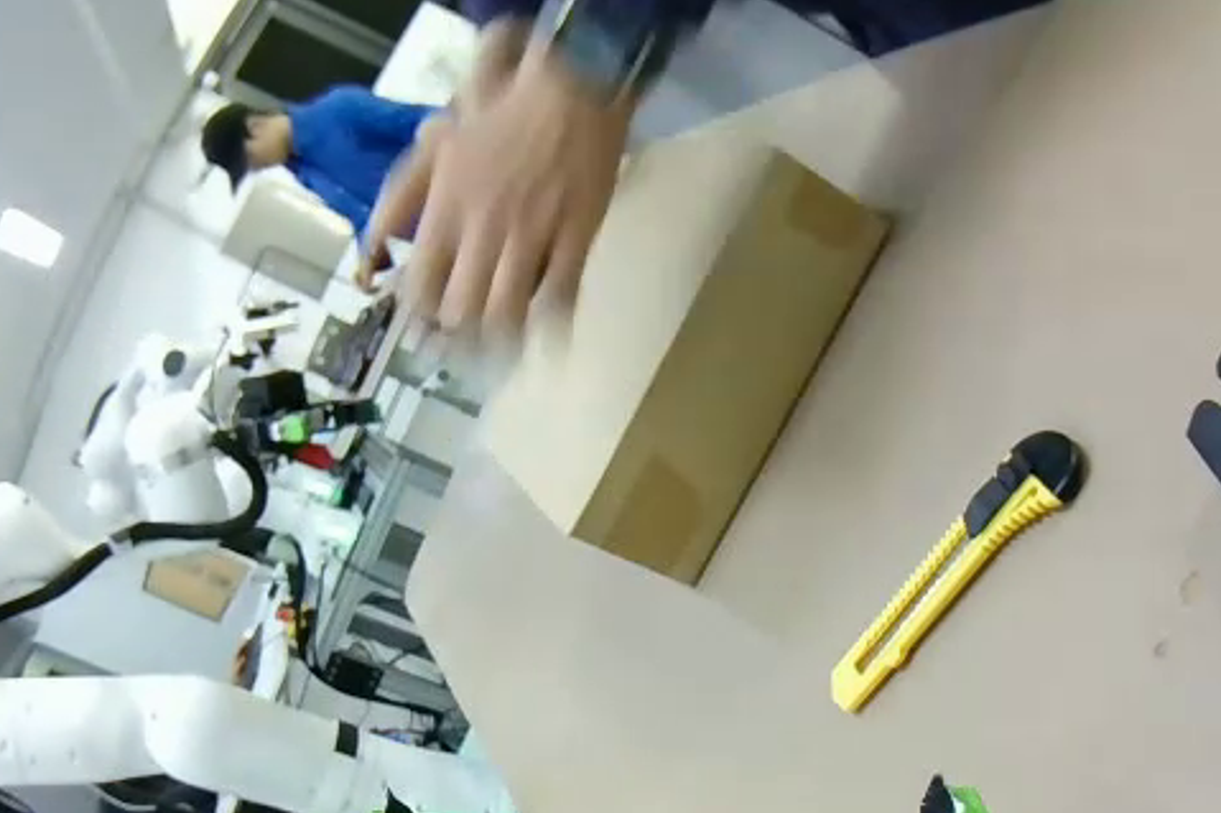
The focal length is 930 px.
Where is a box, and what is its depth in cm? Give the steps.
Location: (635, 419)
Edge pixels: (571, 534), (782, 154)
Size in the image = sqrt((782 - 571)**2 + (534 - 154)**2) = 435 px
True size ~ 24.1 cm
Distance = focal length * true size / size in the image = 930 * 24.1 / 435 = 51.5 cm
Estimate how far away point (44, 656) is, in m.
5.028
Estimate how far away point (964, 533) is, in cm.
36.6
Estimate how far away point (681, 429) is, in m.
0.510
